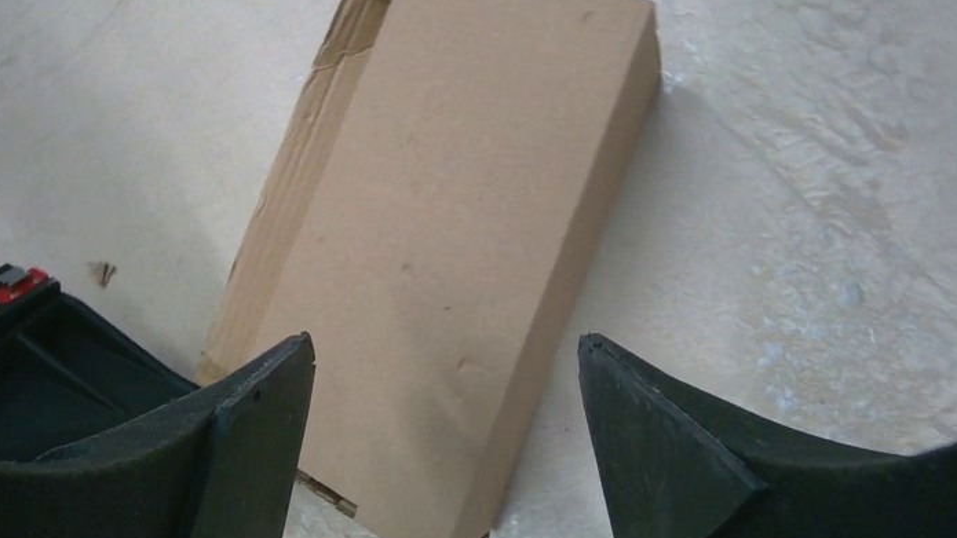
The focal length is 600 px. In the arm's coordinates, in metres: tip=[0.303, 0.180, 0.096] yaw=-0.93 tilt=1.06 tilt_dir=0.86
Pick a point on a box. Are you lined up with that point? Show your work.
Box: at (416, 255)
Going straight down, the gripper lands at: (486, 334)
Gap right in the image: about -0.023 m
Gap up in the image: about 0.026 m
Image right, in the arm's axes = (cos(yaw), sin(yaw)) = (cos(-0.93), sin(-0.93)) = (0.598, -0.802)
Image up, in the arm's axes = (-sin(yaw), cos(yaw)) = (0.802, 0.598)
Move = gap right * image right + gap up * image up = -0.023 * (0.598, -0.802) + 0.026 * (0.802, 0.598) = (0.007, 0.034) m
New position = tip + move = (0.303, 0.180) + (0.007, 0.034) = (0.310, 0.214) m
Length of the move = sqrt(0.007^2 + 0.034^2) = 0.035 m
Lined up (within 0.02 m)? 0.035 >= 0.02, so no
